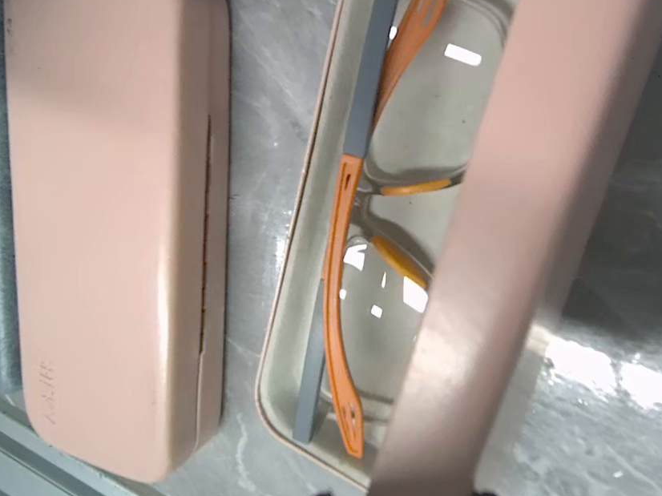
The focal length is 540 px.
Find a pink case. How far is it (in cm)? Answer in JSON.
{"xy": [116, 14], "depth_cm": 15.8}
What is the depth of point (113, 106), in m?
0.164
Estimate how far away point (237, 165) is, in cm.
18.5
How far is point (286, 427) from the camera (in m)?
0.196
